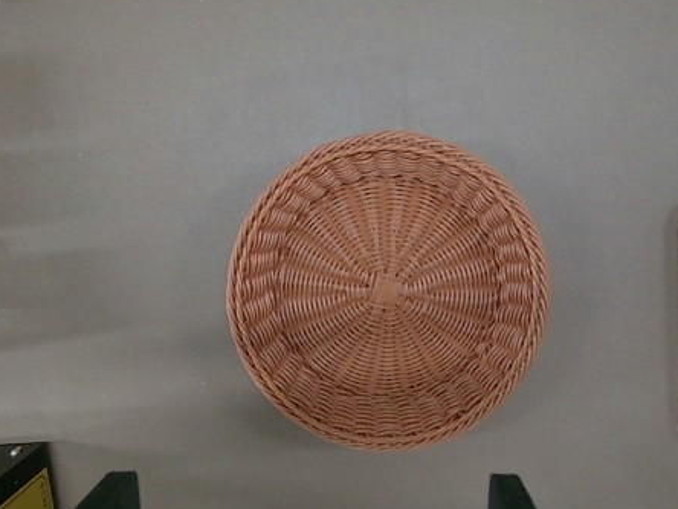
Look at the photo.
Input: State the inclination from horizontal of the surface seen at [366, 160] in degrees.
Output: Approx. 60°.
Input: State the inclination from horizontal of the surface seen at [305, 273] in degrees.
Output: Approx. 0°.
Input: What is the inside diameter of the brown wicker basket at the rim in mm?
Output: Approx. 273 millimeters.
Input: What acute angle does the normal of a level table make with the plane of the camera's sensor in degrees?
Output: Approx. 85°.
